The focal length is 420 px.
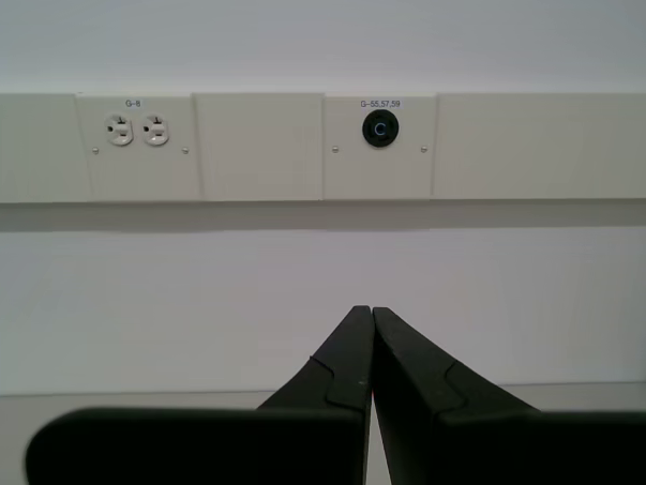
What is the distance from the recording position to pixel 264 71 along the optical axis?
0.444 m

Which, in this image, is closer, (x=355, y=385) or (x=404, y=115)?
(x=355, y=385)

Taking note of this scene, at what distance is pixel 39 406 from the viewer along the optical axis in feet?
1.928

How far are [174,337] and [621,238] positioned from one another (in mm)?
612

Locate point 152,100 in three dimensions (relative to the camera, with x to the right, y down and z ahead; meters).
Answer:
(-0.170, -0.143, 0.421)

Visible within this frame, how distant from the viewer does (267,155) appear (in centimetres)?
44.2

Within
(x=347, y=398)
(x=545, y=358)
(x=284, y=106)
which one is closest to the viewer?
(x=347, y=398)

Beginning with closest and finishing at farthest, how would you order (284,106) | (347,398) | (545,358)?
(347,398), (284,106), (545,358)

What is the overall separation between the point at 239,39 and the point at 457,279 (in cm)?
39.0

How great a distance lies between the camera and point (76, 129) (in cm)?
43.1

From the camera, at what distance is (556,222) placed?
51.8 centimetres

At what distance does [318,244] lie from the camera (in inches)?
20.82

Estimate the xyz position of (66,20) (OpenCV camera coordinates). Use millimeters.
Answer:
(-259, -225, 428)

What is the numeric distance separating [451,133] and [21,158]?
0.452m

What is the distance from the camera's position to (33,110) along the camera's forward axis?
424 millimetres

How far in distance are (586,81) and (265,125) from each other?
0.356 m

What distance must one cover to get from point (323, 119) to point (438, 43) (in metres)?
0.149

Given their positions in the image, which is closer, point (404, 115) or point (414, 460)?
point (414, 460)

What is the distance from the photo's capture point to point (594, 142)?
17.35 inches

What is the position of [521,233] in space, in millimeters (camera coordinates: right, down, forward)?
(254, -11, 524)

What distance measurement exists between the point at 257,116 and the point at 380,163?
0.137 meters

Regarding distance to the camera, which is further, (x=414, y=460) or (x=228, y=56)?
(x=228, y=56)

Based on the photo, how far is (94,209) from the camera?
1.668ft
